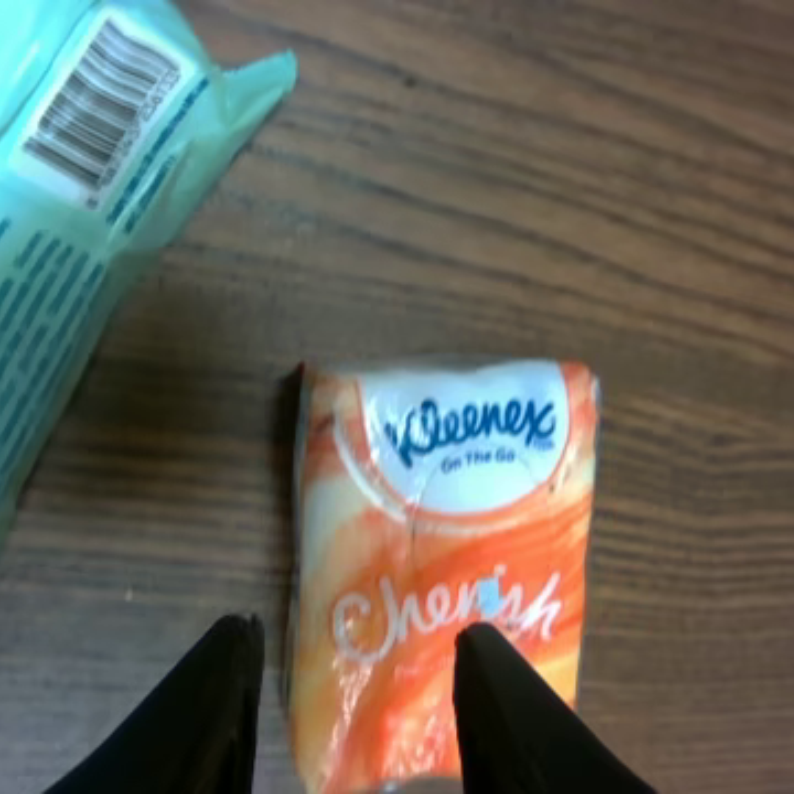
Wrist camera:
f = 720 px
(1) Which side of the orange packet @ 446,462, left or right in the camera view, faces away from the barcode @ 122,76?
Solution: right
(2) If a banner gradually covered the image from the bottom up, which of the barcode @ 122,76 or the orange packet @ 446,462 would be hidden first?
Solution: the orange packet
(3) Looking from the camera, on which side of the barcode @ 122,76 would you find the orange packet @ 446,462, left or right?
Solution: right
(4) With y measured downward from the top of the image, whose center has the lower y number, the orange packet @ 446,462 or the barcode @ 122,76?
Solution: the barcode
